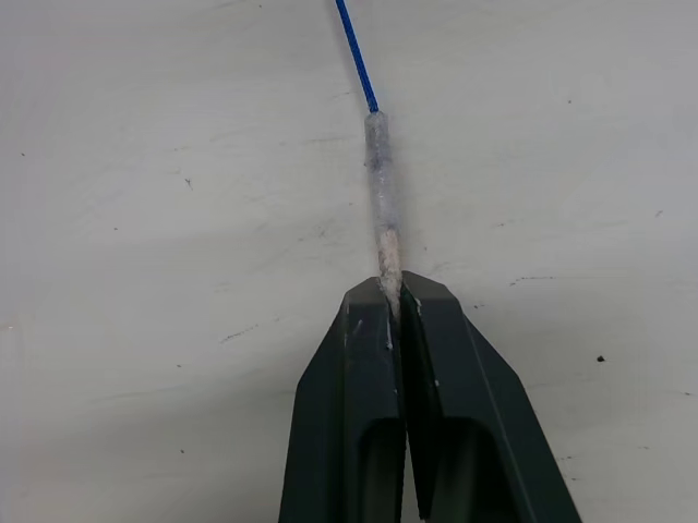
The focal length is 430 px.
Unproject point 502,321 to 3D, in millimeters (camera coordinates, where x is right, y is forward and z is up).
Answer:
(36, 100, -15)

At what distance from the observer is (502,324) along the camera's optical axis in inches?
3.95

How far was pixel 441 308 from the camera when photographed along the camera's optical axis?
75 mm

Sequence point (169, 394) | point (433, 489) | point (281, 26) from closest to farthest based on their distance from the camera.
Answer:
1. point (433, 489)
2. point (169, 394)
3. point (281, 26)

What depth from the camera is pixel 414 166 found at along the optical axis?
10.8 cm

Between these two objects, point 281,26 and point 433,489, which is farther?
point 281,26

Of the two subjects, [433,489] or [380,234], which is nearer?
[433,489]

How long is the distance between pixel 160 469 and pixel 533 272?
9.7cm

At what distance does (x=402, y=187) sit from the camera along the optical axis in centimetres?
10.7

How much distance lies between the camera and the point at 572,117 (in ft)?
0.374

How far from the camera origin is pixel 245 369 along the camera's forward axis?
0.324 feet

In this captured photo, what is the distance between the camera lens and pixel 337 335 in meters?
0.075

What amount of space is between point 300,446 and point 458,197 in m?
0.072

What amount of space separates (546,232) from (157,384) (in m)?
0.101

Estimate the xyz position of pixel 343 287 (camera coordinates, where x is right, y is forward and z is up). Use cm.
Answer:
(-0.1, 10.3, -0.7)

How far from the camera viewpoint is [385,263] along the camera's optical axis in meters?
0.100

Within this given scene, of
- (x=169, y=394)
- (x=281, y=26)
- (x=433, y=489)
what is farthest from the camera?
(x=281, y=26)

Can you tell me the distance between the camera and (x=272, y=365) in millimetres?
99

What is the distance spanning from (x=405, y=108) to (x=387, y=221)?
0.031m

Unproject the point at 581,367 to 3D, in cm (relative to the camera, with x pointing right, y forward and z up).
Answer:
(5.4, 9.7, -2.5)

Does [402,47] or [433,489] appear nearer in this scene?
[433,489]

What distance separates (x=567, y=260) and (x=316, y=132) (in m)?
0.071
